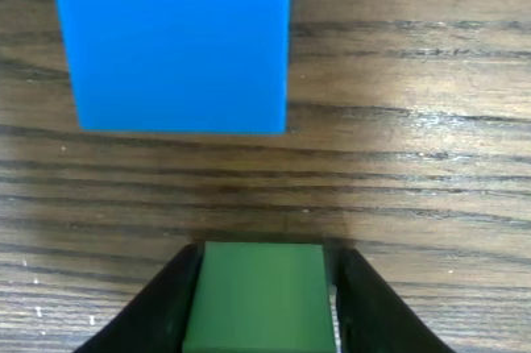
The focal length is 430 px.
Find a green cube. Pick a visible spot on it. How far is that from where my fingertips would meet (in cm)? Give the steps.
Where the fingertips would meet: at (268, 268), depth ≈ 9.9 cm
Green cube: at (261, 322), depth ≈ 7.4 cm
Forward = object depth - fingertip depth = 7.4 - 9.9 = -2.5 cm
Right of the fingertips ≈ -0.1 cm
Down from the fingertips ≈ 0.2 cm
Distance = √(forward² + right² + down²) = √((-2.5)² + (-0.1)² + 0.2²) = 2.5 cm
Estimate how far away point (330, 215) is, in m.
0.091
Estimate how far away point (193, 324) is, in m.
0.072
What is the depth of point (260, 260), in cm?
8.9
